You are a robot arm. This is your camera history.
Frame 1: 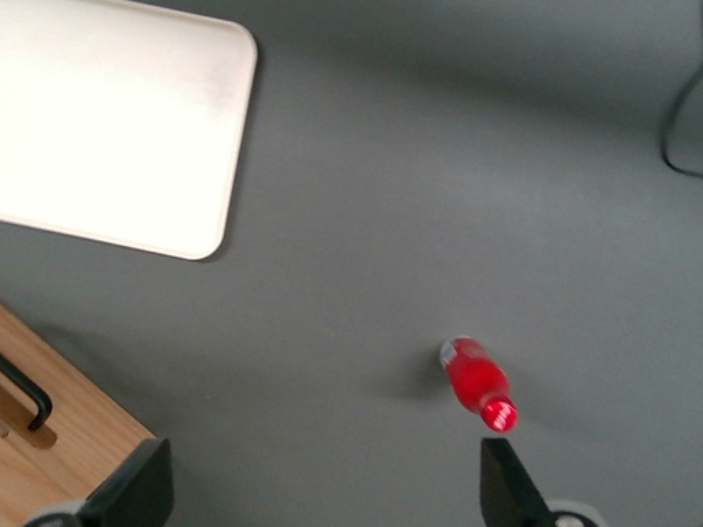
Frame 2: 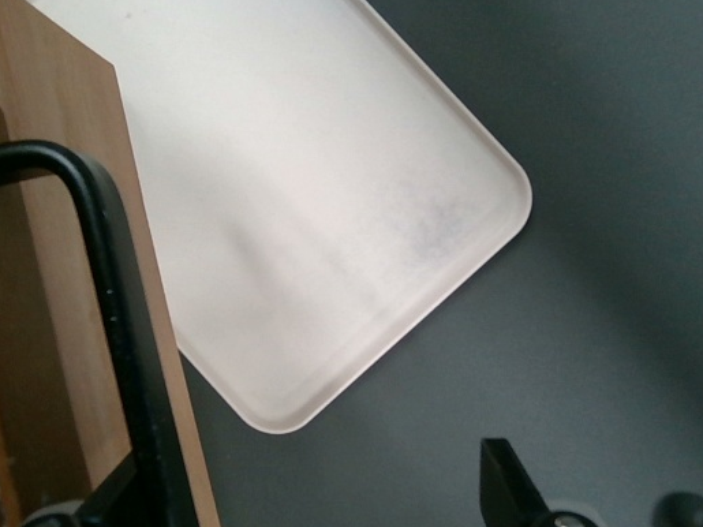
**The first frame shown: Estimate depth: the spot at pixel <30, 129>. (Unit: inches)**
23.8 inches.

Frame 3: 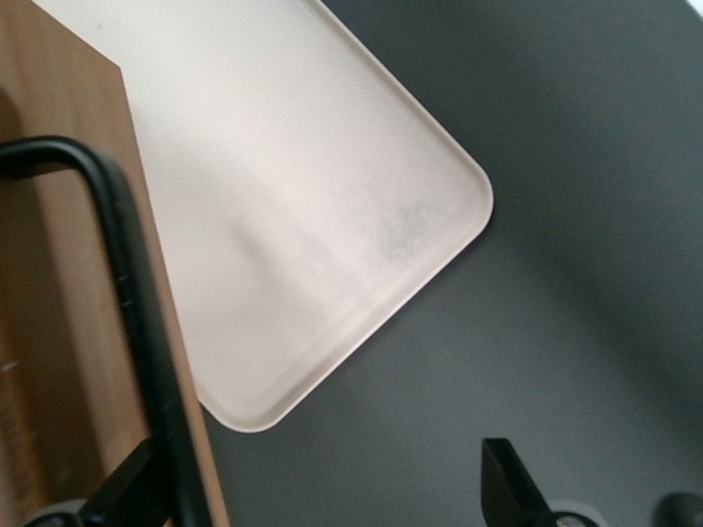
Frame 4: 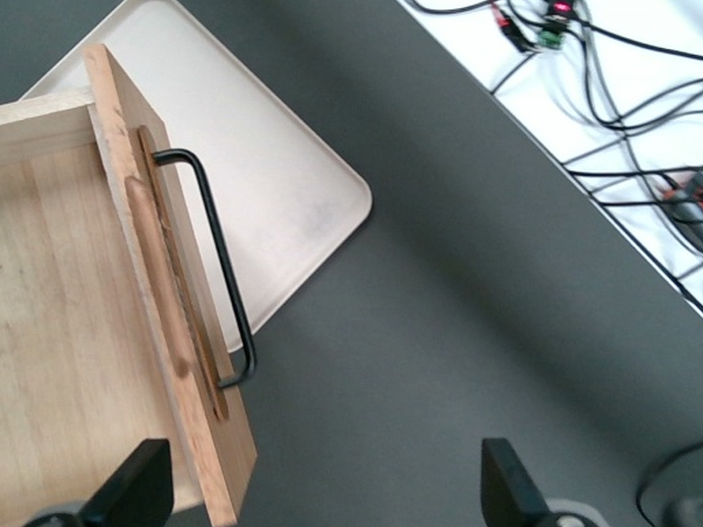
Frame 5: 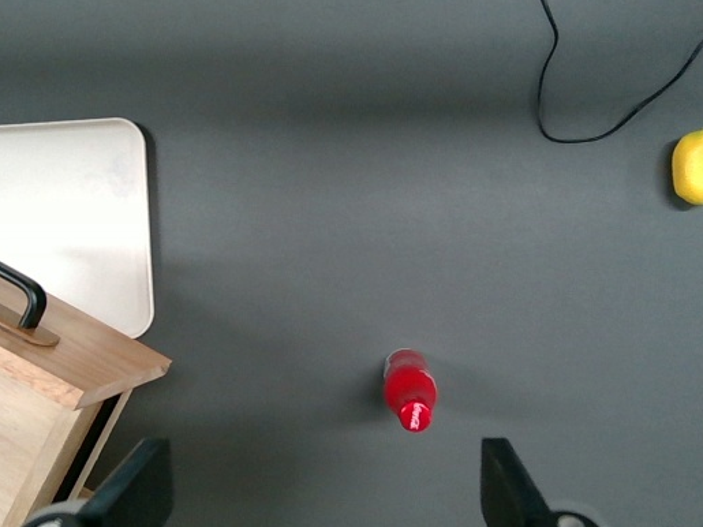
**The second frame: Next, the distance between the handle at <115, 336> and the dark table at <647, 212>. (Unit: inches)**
14.4 inches.

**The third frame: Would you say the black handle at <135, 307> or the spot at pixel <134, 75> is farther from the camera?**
The spot at pixel <134, 75>.

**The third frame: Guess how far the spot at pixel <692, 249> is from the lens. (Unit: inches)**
14.8 inches.

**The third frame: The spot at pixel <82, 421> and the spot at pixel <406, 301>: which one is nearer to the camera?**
The spot at pixel <82, 421>.

